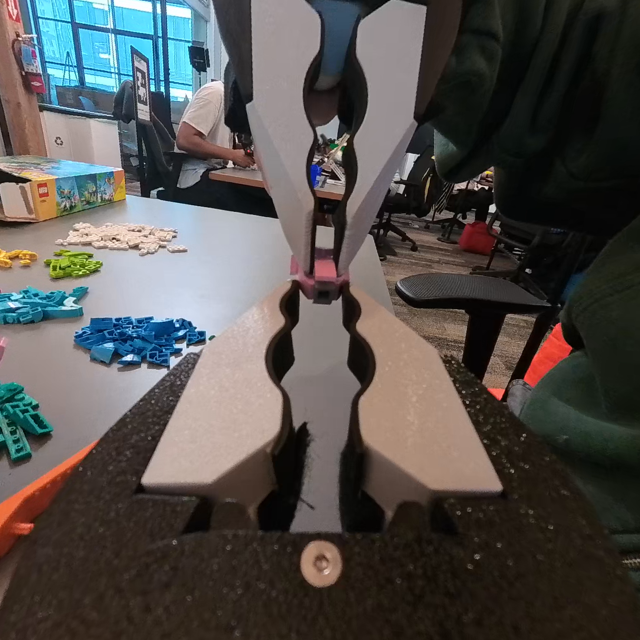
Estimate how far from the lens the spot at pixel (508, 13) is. Depth: 23.4 centimeters.
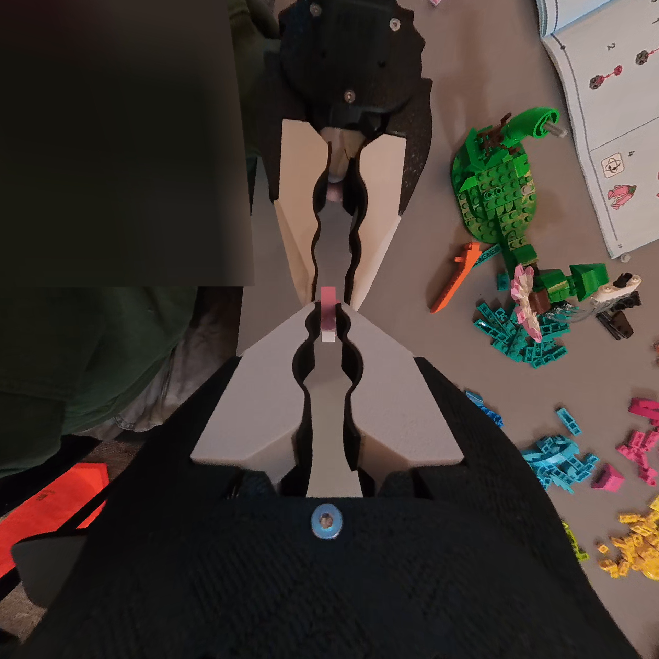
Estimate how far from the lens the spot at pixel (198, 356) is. Depth: 36.3 centimeters.
